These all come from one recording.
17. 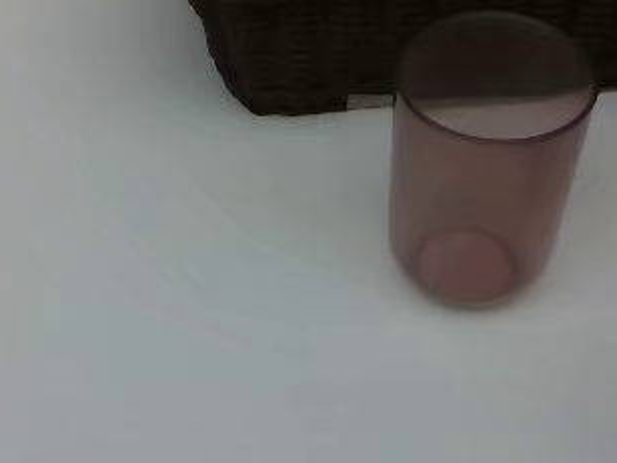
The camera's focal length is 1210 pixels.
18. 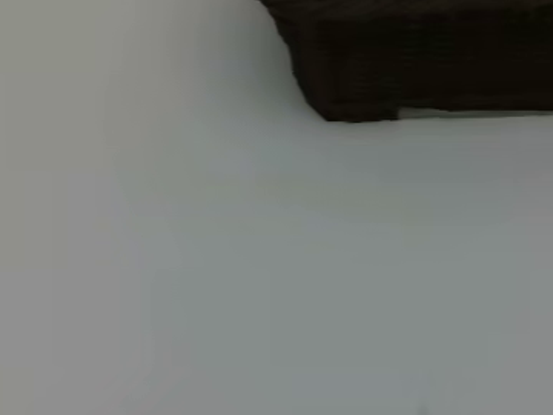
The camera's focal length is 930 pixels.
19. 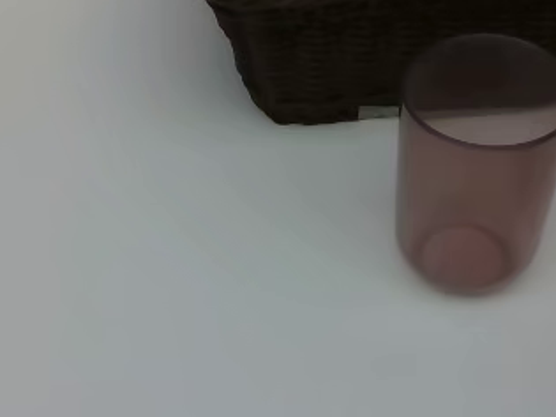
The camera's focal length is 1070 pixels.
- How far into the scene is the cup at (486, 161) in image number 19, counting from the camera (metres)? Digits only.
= 0.408
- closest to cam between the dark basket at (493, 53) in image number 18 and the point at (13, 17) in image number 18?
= dark basket at (493, 53) in image number 18
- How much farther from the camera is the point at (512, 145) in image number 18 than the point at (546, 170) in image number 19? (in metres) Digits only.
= 0.123
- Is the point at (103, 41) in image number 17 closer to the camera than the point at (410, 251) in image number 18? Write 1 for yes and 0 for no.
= 0
